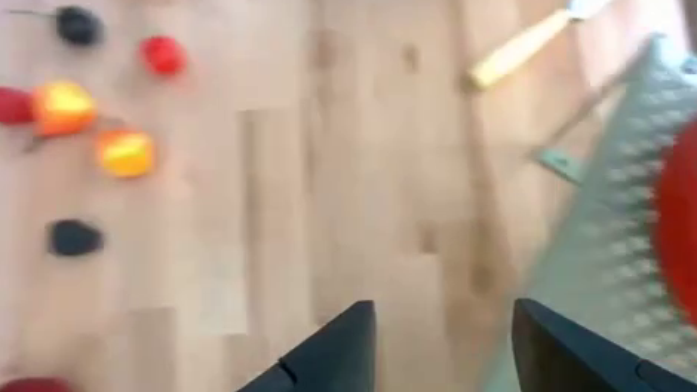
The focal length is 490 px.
how far r the fingers from the red strawberry at (8, 103)
[centimeters] Leave out the unit. -> 34
